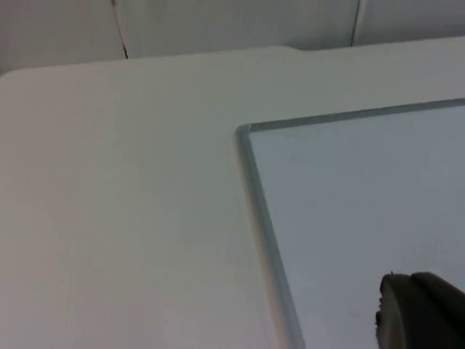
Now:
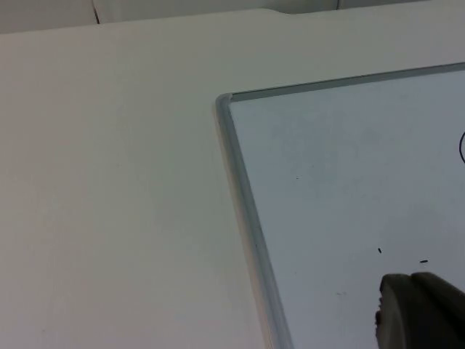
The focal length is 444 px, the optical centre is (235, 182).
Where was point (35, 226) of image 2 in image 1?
[68, 246]
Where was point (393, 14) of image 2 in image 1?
[405, 51]
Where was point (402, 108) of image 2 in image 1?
[414, 140]
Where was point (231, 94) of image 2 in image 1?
[250, 125]
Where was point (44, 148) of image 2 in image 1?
[77, 174]
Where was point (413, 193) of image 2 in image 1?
[425, 220]
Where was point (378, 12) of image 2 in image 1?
[390, 49]
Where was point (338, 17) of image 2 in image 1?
[353, 53]
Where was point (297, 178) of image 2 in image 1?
[313, 205]
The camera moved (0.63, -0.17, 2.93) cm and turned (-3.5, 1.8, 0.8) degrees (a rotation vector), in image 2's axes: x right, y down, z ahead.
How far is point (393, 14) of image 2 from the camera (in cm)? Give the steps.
Match in image 1: (405, 51)
Lens distortion: small
Without the rotation = (405, 51) rotated by (3.5, -1.8, -0.8) degrees = (390, 20)
Shift in y = 20 - 14 = 6 px, too small to triangulate
Estimated depth ~ 71.8 cm
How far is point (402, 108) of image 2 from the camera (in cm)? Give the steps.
Match in image 1: (414, 140)
Lens distortion: small
Without the rotation = (414, 140) rotated by (3.5, -1.8, -0.8) degrees = (399, 111)
Shift in x = 399 - 402 = -3 px, too small to triangulate
Estimated depth ~ 56.7 cm
